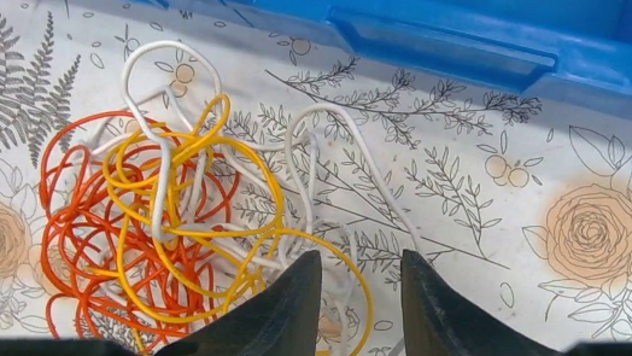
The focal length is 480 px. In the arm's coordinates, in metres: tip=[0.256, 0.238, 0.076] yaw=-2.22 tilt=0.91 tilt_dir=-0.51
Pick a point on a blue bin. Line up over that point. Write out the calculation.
Blue bin: at (603, 9)
Spot straight below the gripper: (387, 249)
Error right in the picture ≈ 0.089 m
Error up in the picture ≈ 0.098 m
Picture right, in the arm's axes = (cos(yaw), sin(yaw)) = (cos(-2.22), sin(-2.22)) = (-0.605, -0.797)
Picture up, in the arm's axes = (-sin(yaw), cos(yaw)) = (0.797, -0.605)
Move = error right · picture right + error up · picture up = 0.089 · (-0.605, -0.797) + 0.098 · (0.797, -0.605) = (0.024, -0.130) m
Goal = tip + move = (0.256, 0.238) + (0.024, -0.130) = (0.280, 0.108) m
Length of the move = √(0.024² + (-0.130)²) = 0.132 m
Lined up already (within 0.02 m)? 0.132 ≥ 0.02, so no
